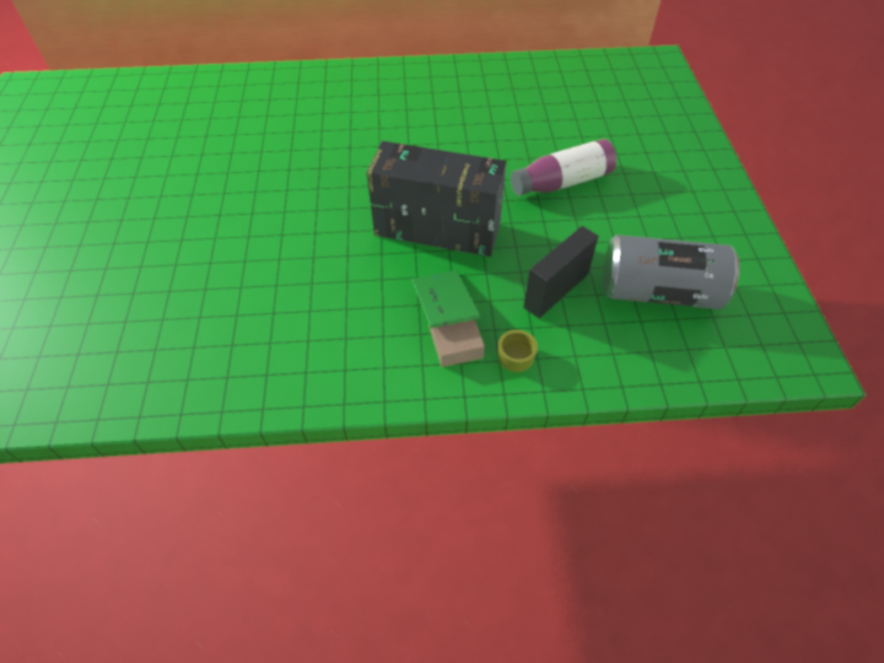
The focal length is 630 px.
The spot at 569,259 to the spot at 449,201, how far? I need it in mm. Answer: 139 mm.
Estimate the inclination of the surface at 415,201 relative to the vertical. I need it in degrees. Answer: 0°.
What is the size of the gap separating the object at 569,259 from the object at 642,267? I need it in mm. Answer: 15 mm.
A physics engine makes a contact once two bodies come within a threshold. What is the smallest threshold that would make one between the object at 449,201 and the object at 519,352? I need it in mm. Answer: 117 mm.
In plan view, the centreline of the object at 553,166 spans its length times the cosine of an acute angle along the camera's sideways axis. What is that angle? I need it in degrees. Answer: 24°.
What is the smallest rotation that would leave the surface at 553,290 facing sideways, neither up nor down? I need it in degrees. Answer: 0°.
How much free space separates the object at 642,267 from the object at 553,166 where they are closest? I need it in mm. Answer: 117 mm.
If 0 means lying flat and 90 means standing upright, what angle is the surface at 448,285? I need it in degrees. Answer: 18°.
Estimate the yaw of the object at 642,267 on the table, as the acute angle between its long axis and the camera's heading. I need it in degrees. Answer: 82°.
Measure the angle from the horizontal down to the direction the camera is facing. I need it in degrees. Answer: 54°.
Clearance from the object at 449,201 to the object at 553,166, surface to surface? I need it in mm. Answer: 42 mm.
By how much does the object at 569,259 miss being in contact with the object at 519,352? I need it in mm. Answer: 35 mm.
